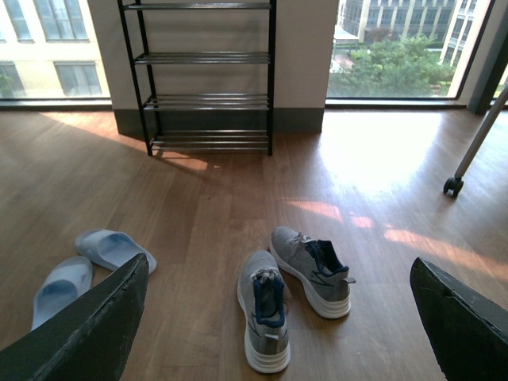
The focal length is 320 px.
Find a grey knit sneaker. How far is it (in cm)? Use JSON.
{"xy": [259, 289], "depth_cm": 53.8}
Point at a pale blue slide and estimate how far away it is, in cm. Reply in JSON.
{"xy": [69, 279], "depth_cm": 65.2}
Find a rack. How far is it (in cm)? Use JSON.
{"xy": [170, 138], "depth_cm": 139.8}
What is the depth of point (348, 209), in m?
0.96
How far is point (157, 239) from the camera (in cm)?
84.4
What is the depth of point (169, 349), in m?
0.60
